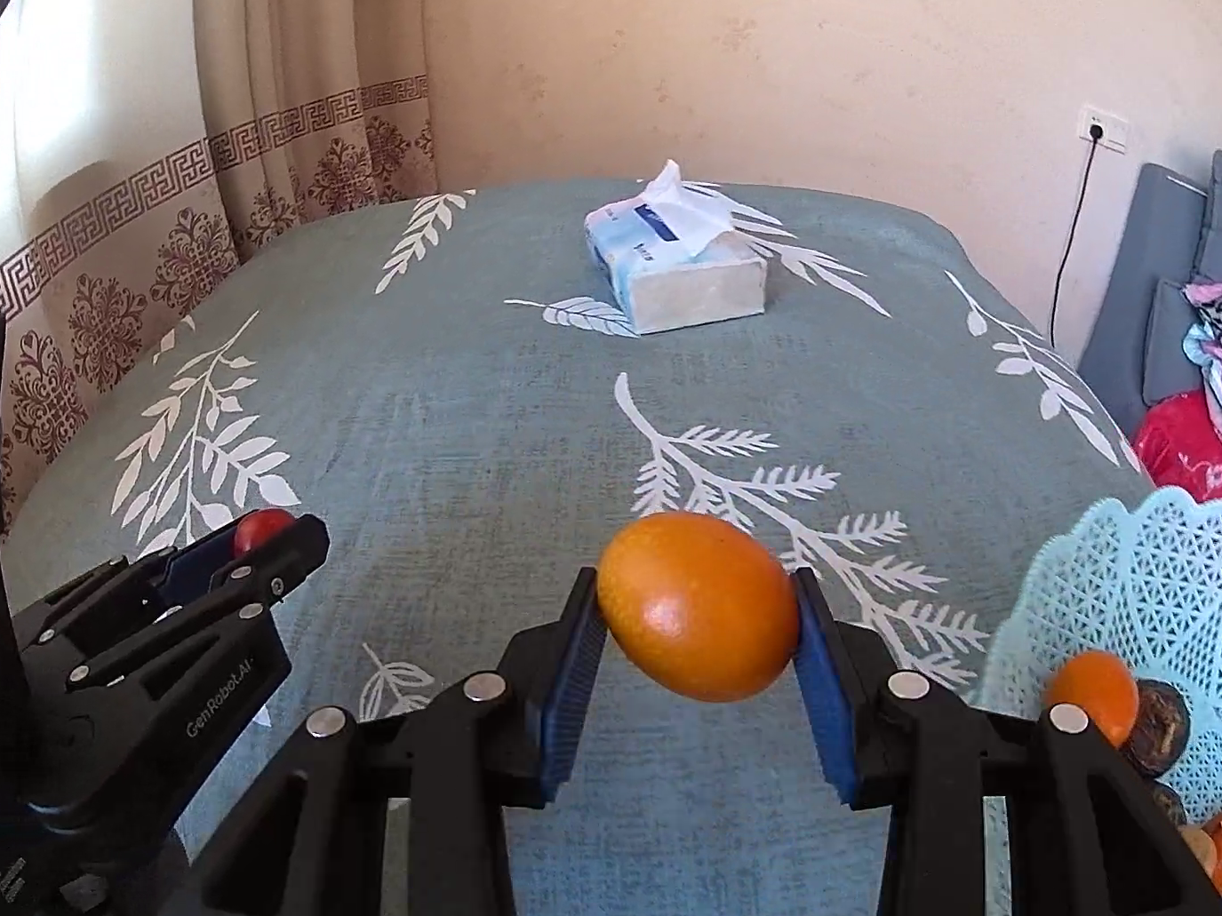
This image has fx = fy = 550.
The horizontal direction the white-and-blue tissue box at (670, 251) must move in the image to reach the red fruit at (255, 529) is left.
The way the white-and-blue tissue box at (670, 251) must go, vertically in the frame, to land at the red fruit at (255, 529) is down.
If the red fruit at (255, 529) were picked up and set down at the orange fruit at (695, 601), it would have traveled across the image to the right.
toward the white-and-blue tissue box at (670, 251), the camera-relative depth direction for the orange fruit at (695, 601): farther
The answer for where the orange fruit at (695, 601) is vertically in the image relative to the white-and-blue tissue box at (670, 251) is down.
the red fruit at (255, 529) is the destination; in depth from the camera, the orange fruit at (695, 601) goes farther
